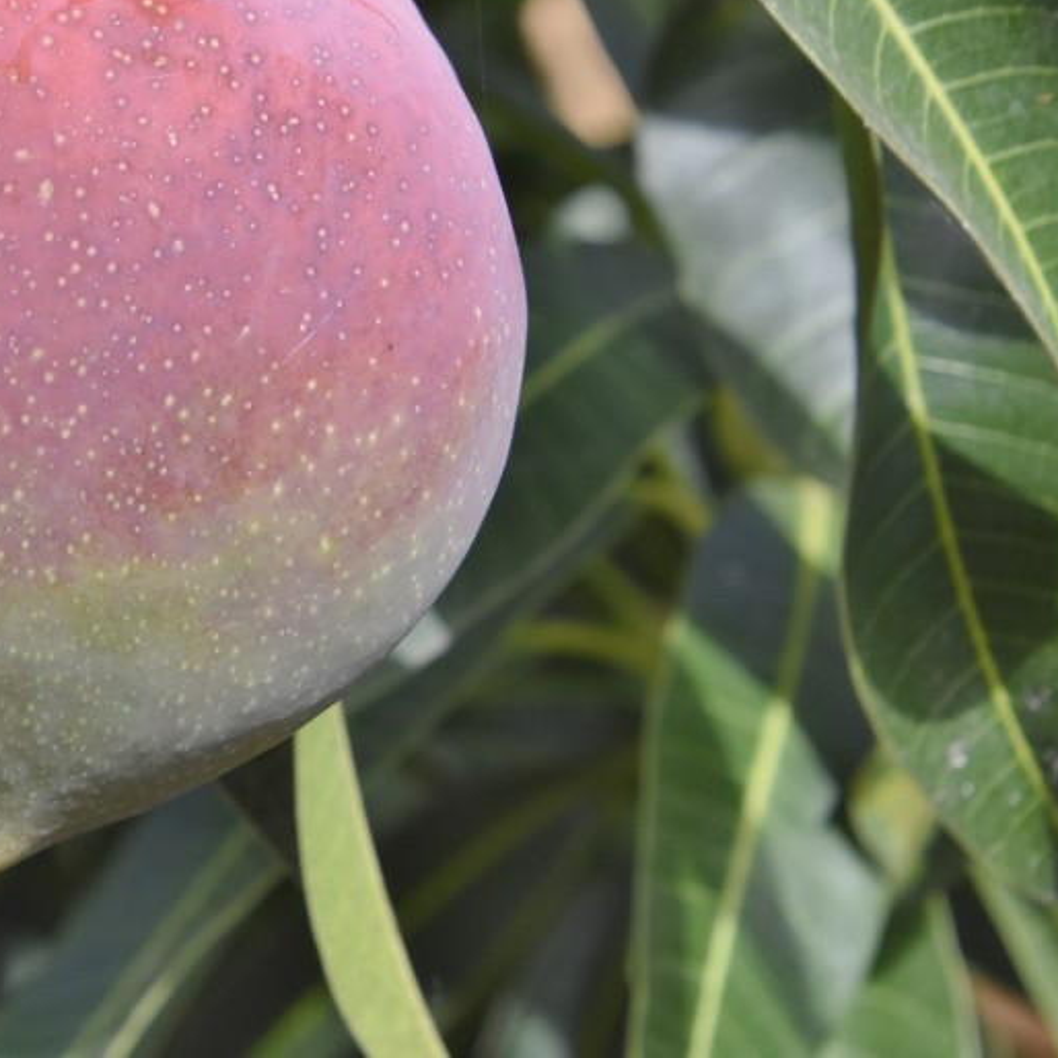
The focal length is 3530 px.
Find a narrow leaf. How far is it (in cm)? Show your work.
Pixel: (400, 702)
Endpoints: (13, 1056), (678, 303)
Size in the image = √((678 - 13)² + (1056 - 303)²) = 1005 px
True size ≈ 13.1 cm
Depth = focal length · true size / size in the image = 3530 · 13.1 / 1005 = 46.0 cm
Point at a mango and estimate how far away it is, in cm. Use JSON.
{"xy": [15, 359], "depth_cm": 29.8}
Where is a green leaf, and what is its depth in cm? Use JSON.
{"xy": [982, 565], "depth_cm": 38.4}
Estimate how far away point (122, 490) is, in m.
0.299
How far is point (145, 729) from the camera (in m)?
0.309
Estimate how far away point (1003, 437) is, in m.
0.385
